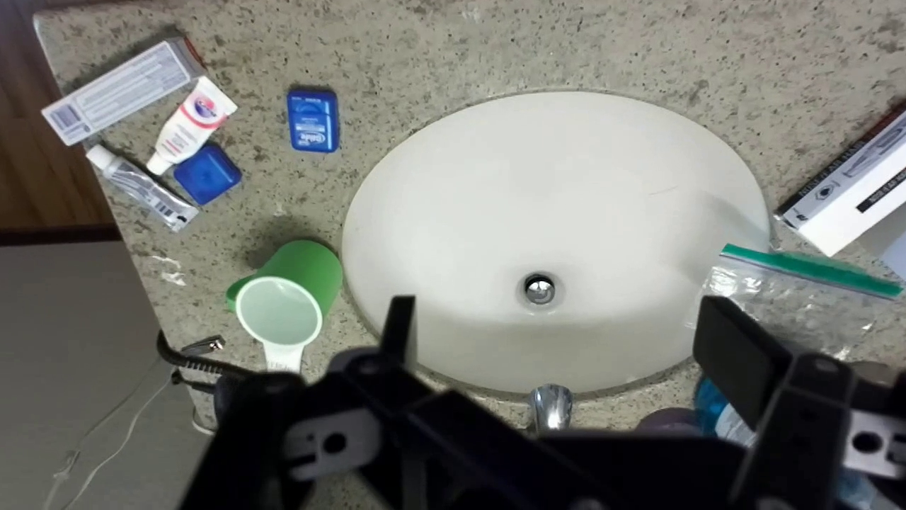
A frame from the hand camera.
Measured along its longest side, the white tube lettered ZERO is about 10.0 cm.
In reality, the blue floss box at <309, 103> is 4.3 cm wide.
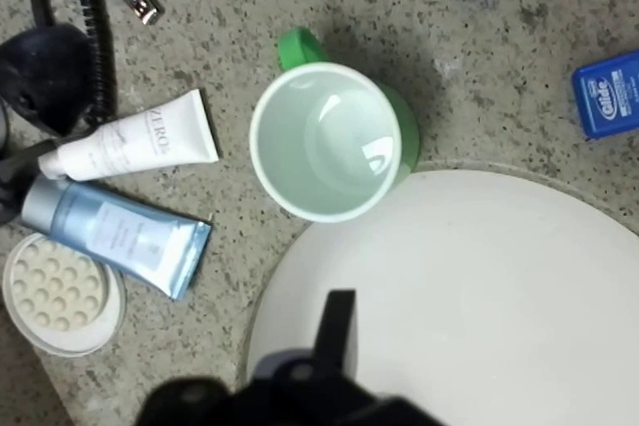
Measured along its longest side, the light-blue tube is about 12.0 cm.
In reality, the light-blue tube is 4.4 cm wide.
